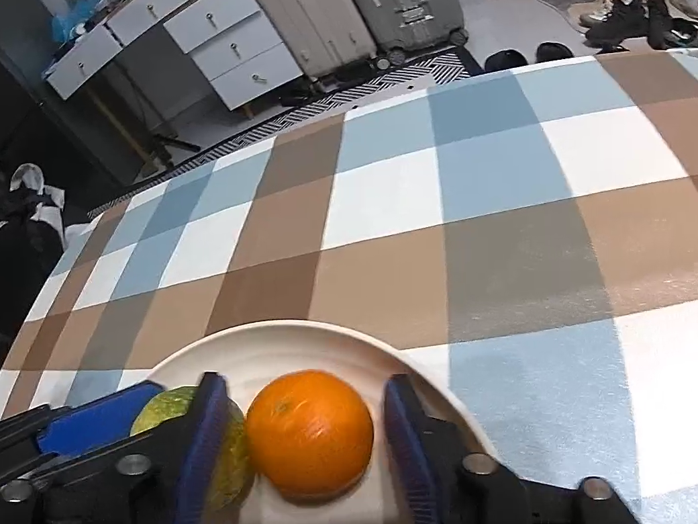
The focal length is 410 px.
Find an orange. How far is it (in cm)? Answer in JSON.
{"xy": [310, 443], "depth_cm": 11.3}
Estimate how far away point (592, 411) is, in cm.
11.5
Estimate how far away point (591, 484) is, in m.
0.061
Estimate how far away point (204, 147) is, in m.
1.928
